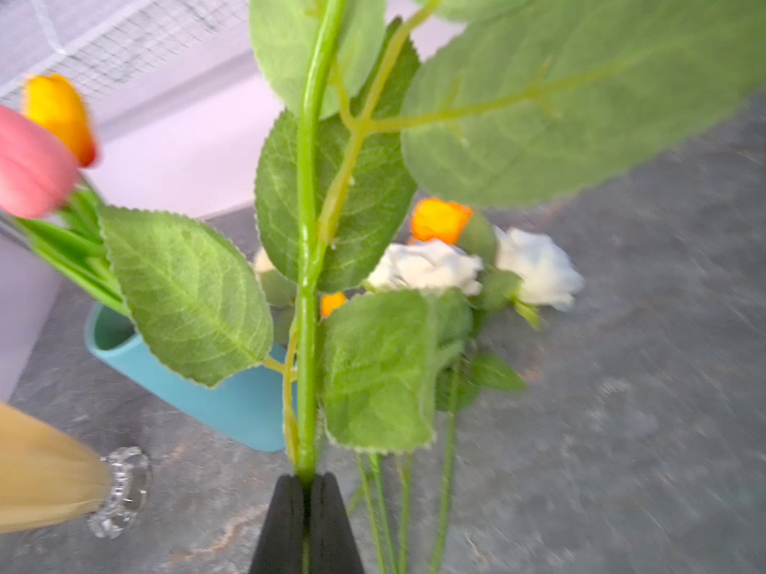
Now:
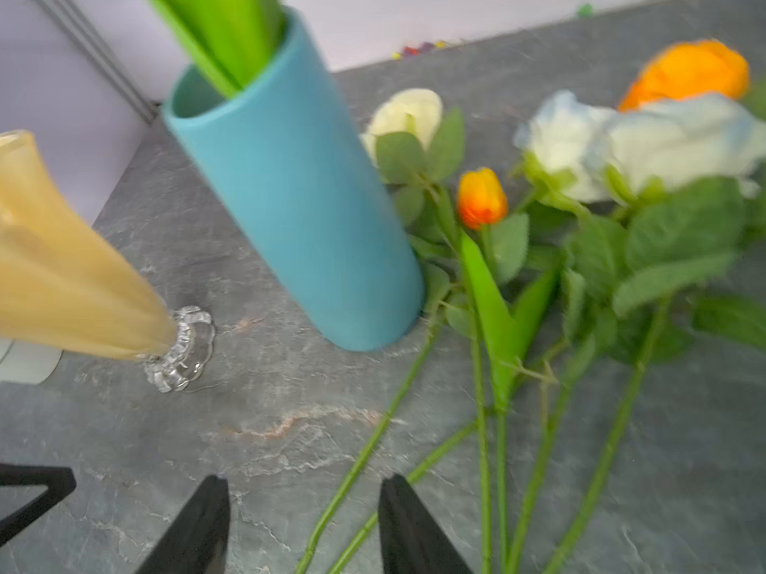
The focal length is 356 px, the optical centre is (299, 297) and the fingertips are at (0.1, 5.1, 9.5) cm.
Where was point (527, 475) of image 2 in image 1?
[401, 516]
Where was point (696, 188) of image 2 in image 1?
[445, 296]
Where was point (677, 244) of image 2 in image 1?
[445, 332]
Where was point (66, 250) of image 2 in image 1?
[7, 430]
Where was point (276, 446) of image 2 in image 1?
[224, 556]
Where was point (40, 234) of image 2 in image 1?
out of view
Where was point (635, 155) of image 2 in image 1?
[412, 277]
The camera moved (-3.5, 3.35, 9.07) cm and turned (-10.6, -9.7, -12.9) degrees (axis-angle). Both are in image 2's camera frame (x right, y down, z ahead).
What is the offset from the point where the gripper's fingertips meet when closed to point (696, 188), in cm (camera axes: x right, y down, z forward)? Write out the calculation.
In image 1: (445, 296)
Lens distortion: small
Corrected for the turn = (445, 296) rotated by (10.6, 9.7, 12.9) degrees = (527, 270)
Disparity in x = 527 - 696 = -169 px
Pixels from centre = 527 - 299 = 228 px
Depth = (focal length · move right - pixels from centre · move ahead) / disparity = (356 · (-3.5) - 228 · 9.07) / (-169) = (-1246 - 2067.96) / (-169) = -3313.96 / (-169) = 19.6 cm
Right of the camera ≈ 22.0 cm
Down from the camera ≈ -5.6 cm
Offset = (right, down, depth) - fingertips = (22.0, -5.6, 19.6) - (0.1, 5.1, 9.5) = (21.9, -10.7, 10.1) cm
Between the fingers? no
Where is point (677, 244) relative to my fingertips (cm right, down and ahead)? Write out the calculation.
In image 1: (445, 332)
Lens distortion: small
Corrected for the turn = (445, 332) rotated by (10.6, 9.7, 12.9) degrees = (514, 308)
Disparity in x = 514 - 677 = -163 px
Pixels from centre = 514 - 299 = 215 px
Depth = (focal length · move right - pixels from centre · move ahead) / disparity = (356 · (-3.5) - 215 · 9.07) / (-163) = (-1246 - 1950.05) / (-163) = -3196.05 / (-163) = 19.6 cm
Right of the camera ≈ 20.9 cm
Down from the camera ≈ -2.7 cm
Offset = (right, down, depth) - fingertips = (20.9, -2.7, 19.6) - (0.1, 5.1, 9.5) = (20.8, -7.8, 10.1) cm
Between the fingers? no
